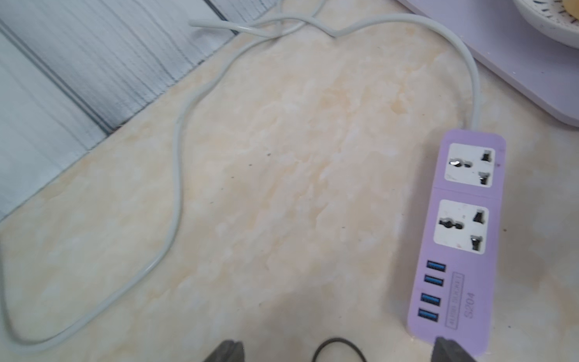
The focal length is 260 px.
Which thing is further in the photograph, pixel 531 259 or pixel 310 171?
pixel 310 171

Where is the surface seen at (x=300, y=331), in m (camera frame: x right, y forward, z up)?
(0.009, 0.196, -0.107)

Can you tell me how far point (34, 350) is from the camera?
265 millimetres

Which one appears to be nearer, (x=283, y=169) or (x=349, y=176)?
(x=349, y=176)

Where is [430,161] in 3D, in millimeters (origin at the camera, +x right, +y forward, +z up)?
(128, 220, 16)

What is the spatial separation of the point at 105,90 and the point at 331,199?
33.1cm

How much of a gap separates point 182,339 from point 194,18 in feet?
1.215

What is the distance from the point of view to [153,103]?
37.5cm

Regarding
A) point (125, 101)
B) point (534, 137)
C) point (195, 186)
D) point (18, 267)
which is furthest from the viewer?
point (125, 101)

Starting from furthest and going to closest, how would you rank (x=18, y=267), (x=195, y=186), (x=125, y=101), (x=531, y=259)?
(x=125, y=101) → (x=18, y=267) → (x=195, y=186) → (x=531, y=259)

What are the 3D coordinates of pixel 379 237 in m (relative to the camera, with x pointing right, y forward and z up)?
(0.076, 0.207, -0.044)

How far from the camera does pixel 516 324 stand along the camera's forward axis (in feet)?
0.502

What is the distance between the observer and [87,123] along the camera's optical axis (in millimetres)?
383

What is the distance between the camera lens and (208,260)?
0.814ft

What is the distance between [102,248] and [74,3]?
25.3cm

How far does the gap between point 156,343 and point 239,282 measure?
0.081 metres

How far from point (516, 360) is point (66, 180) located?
479mm

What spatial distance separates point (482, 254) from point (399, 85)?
0.181m

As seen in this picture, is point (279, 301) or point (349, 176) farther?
point (349, 176)

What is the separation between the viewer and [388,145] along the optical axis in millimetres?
240

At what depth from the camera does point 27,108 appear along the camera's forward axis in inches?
13.72

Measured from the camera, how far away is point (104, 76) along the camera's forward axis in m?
0.371

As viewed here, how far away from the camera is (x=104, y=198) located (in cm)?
32.6
